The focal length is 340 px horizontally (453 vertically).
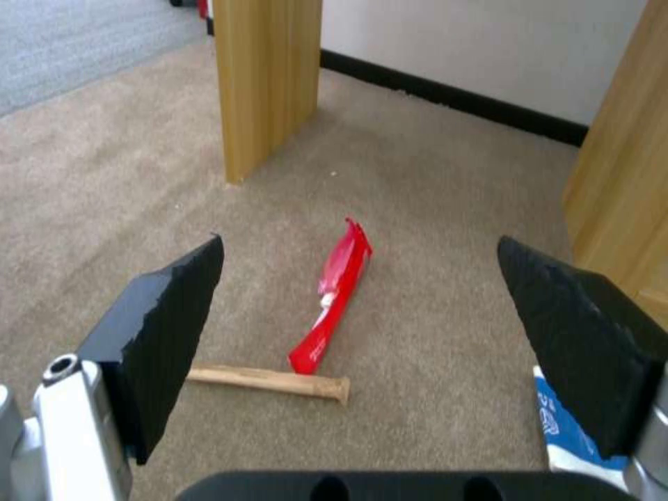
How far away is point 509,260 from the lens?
0.115 m

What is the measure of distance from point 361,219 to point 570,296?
57.6 cm

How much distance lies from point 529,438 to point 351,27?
3.262ft

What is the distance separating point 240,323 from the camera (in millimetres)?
485

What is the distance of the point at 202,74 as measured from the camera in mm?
1030

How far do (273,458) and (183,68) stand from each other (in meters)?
0.986

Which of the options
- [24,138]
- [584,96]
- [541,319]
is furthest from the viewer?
[584,96]

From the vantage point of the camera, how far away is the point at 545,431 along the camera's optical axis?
382mm

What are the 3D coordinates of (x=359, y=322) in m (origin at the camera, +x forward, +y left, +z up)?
(0.506, -0.038, -0.082)

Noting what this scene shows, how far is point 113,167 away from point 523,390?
798mm

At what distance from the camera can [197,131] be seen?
0.809m

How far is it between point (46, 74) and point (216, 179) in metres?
0.651

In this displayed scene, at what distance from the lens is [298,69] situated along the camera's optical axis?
2.662ft

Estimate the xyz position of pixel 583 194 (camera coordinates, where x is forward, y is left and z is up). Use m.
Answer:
(0.672, -0.505, 0.084)

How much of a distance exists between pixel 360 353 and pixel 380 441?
9.8cm

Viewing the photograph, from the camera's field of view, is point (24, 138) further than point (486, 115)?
No

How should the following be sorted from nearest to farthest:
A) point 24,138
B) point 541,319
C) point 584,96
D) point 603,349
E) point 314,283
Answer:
point 603,349
point 541,319
point 314,283
point 24,138
point 584,96

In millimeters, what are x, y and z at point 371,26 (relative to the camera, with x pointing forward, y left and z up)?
(1055, -120, 529)

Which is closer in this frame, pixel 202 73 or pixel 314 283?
pixel 314 283

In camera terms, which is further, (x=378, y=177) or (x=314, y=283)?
(x=378, y=177)

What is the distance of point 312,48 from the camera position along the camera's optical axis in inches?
33.55

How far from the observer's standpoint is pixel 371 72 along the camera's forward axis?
3.643ft

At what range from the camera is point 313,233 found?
0.623 metres
